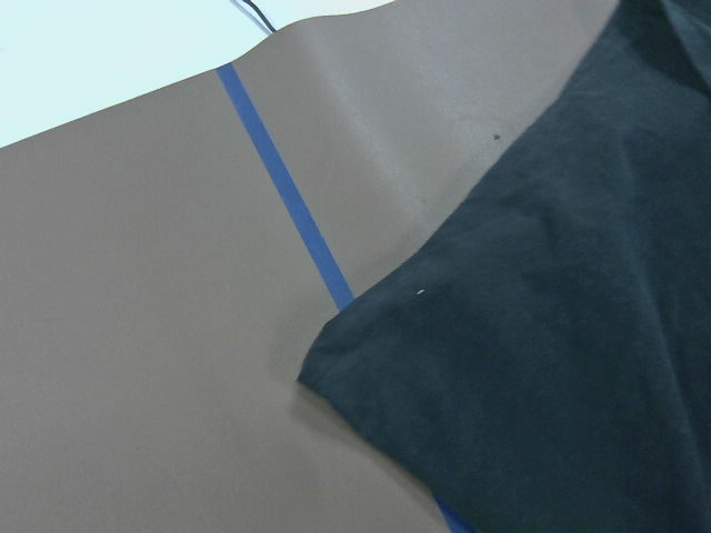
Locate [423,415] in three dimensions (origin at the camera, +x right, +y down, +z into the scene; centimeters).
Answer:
(3.1, 6.7, 23.8)

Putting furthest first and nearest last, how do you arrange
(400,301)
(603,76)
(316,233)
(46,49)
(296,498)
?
(46,49) > (603,76) > (316,233) > (400,301) > (296,498)

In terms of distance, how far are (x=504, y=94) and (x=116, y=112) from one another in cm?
22.7

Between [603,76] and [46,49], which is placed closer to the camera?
[603,76]

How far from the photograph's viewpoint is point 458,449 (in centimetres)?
23.4

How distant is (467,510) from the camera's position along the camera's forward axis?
0.745 ft

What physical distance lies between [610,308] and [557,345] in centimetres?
3.6

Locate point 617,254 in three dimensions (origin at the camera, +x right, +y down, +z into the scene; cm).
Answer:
(13.5, -0.8, 26.8)

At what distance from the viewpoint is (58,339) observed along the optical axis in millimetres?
251

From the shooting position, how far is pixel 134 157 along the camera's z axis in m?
0.287

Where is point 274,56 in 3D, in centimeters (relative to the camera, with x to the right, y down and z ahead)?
(-4.9, -12.9, 31.1)

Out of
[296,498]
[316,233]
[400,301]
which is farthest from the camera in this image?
[316,233]

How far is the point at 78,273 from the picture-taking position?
263 millimetres

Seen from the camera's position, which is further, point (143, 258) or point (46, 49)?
point (46, 49)

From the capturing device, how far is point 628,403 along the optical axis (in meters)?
0.242

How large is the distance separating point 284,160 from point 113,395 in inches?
5.84

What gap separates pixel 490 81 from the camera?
0.310 metres

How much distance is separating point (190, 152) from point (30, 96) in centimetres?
22.3

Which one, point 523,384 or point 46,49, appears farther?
point 46,49

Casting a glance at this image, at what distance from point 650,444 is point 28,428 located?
0.938ft

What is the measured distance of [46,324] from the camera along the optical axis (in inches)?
9.98

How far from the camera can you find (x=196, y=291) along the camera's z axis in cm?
26.1

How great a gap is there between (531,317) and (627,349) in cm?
4.9
